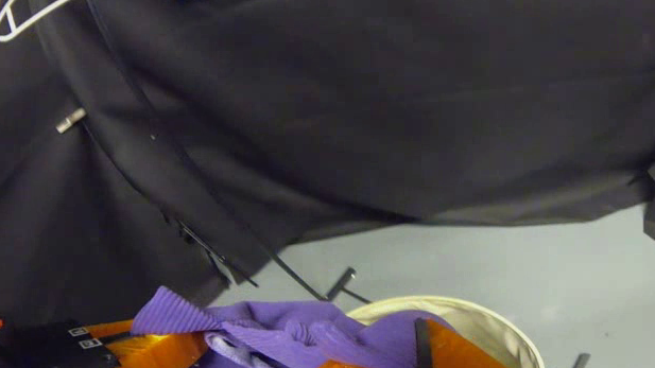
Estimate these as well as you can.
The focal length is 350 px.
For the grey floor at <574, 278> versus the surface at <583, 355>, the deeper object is the grey floor at <574, 278>.
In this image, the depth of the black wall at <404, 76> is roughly 26.7 inches.
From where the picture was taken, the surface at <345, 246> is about 53.0 inches away.
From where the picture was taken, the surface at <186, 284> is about 52.0 inches away.
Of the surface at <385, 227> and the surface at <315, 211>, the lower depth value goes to the surface at <315, 211>.
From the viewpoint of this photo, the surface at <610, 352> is 26.6 inches away.
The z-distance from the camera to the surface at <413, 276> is 45.8 inches.
